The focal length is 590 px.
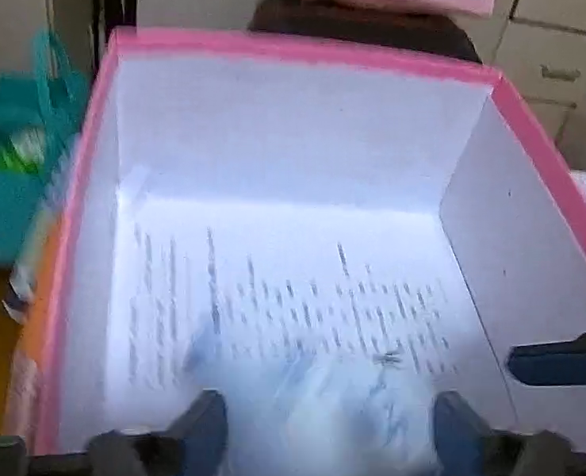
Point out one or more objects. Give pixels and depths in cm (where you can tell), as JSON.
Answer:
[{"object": "pink box", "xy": [556, 157], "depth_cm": 25.1}, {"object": "soft blue-and-white pack", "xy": [358, 435]}]

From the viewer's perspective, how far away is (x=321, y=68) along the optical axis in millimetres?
283

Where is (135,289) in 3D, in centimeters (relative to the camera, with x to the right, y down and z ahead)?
(-7.8, 2.5, 28.7)

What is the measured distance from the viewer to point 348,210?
350 millimetres

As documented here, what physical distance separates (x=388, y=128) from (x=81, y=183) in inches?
6.95

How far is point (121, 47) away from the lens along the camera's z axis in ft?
0.849

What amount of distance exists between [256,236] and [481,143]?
0.133 m

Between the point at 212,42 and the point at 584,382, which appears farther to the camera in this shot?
the point at 212,42

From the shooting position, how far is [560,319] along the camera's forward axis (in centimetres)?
24.4

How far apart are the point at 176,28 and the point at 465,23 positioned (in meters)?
0.525

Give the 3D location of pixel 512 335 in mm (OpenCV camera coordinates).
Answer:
(110, 48, 281)

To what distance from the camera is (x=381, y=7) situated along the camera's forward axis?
837mm

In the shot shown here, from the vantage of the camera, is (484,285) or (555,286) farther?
(484,285)

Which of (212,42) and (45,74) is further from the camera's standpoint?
(45,74)

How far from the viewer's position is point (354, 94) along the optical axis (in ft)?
0.968

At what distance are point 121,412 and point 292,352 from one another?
0.279 ft

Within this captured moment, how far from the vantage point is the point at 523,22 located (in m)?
1.035

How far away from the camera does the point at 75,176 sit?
7.28 inches
